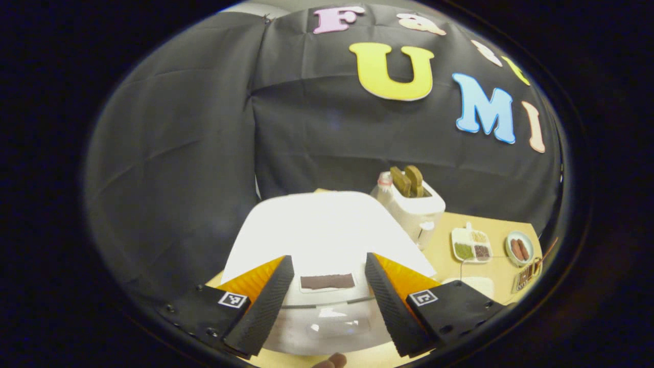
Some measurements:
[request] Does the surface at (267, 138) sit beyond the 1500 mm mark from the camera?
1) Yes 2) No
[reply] 2
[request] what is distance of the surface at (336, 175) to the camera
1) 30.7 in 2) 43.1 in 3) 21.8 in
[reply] 1
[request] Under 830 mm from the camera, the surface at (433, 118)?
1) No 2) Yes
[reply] 2
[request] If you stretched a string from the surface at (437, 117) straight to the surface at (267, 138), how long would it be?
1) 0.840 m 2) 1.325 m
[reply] 1
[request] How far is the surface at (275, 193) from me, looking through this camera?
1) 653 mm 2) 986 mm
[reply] 2
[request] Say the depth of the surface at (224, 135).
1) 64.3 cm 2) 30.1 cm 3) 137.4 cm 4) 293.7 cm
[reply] 1
